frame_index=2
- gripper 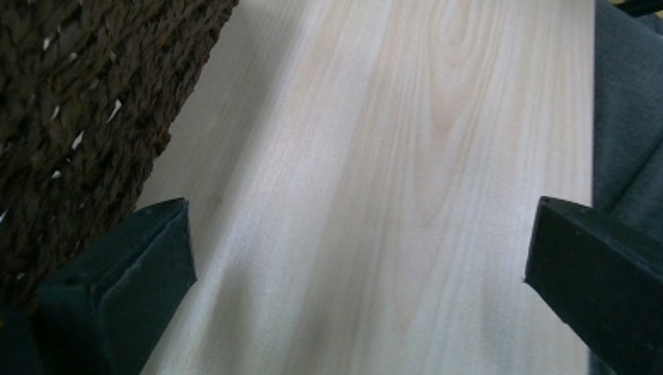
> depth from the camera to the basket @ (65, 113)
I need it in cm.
Maybe 8.8 centimetres.
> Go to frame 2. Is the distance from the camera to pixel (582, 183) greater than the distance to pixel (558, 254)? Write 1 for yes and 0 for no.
1
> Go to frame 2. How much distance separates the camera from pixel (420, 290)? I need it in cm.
That's 13.7 centimetres.
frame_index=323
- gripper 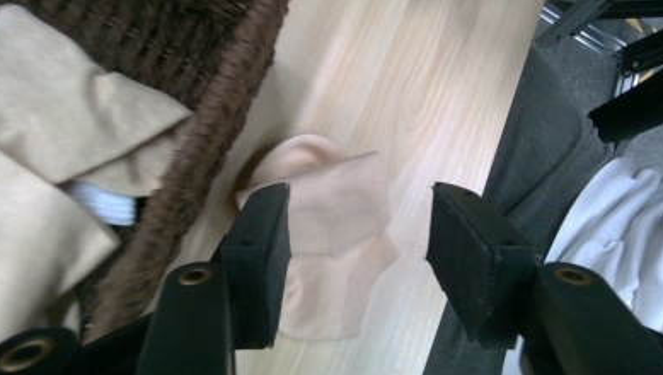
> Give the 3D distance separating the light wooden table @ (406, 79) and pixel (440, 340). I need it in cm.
It's about 22.0 centimetres.
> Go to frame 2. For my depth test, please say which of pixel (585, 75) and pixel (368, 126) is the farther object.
Pixel (585, 75), by depth.
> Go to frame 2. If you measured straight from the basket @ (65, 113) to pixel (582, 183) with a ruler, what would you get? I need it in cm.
Straight line: 19.1 centimetres.
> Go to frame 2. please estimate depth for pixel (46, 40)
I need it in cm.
I'd say 7.7 centimetres.
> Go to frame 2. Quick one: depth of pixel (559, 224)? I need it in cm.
Somewhere near 8.0 centimetres.
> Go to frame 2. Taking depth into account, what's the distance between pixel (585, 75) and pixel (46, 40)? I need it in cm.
roughly 21.8 centimetres
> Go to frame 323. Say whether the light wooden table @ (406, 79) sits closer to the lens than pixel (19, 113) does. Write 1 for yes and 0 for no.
0
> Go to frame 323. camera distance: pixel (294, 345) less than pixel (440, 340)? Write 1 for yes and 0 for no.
1
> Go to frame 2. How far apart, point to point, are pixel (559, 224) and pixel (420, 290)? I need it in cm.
Just about 6.6 centimetres.
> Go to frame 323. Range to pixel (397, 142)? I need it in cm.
I'd say 25.9 centimetres.
